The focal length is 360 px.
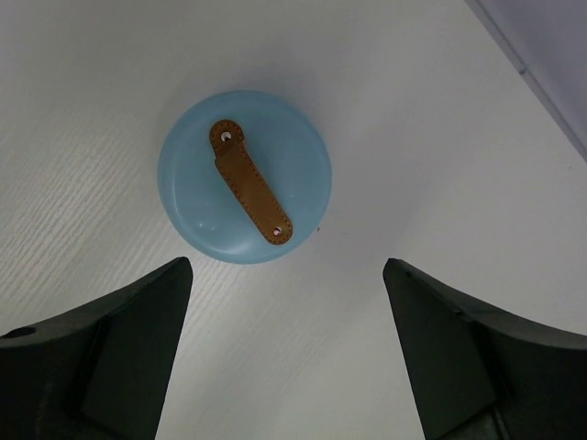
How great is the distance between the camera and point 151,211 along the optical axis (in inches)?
8.89

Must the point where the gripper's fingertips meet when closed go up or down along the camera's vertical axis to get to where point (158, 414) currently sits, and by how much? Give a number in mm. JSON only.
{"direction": "down", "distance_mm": 43}

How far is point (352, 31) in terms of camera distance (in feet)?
0.76

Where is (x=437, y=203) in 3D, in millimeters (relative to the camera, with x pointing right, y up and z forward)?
(112, 16, 280)

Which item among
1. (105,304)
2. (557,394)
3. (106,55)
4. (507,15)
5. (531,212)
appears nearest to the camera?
(557,394)

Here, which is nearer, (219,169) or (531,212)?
(219,169)

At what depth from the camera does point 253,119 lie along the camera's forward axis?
0.21m

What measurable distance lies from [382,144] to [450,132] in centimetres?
5.8

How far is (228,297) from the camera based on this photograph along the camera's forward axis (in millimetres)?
254

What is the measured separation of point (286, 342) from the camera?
0.905 ft

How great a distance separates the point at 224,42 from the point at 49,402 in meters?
0.20

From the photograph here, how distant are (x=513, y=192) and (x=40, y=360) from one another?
0.33 metres

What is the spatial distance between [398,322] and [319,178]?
0.12 metres

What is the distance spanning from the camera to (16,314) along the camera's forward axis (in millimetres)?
220

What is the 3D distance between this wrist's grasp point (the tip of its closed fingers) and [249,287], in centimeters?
11.4

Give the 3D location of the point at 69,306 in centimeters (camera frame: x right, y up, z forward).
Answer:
(-14.5, -5.3, 22.7)

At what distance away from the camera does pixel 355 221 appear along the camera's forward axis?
265 millimetres

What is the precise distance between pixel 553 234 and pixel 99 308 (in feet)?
1.20

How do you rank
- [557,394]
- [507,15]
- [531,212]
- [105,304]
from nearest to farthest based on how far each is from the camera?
[557,394], [105,304], [507,15], [531,212]

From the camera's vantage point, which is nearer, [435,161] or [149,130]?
[149,130]

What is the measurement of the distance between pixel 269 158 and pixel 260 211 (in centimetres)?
3.2

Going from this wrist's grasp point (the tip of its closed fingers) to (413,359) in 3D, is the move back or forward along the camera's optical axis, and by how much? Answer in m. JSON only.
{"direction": "back", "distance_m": 0.028}

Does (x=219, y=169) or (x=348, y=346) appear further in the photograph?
(x=348, y=346)

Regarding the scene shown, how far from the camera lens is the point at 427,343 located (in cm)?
10.8

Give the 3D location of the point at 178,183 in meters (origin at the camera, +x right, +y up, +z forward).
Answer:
(-0.068, 0.023, 0.210)

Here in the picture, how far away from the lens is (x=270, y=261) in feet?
0.84

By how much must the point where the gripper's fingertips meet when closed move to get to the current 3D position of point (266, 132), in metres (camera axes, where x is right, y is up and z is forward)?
(-0.015, 0.073, 0.064)
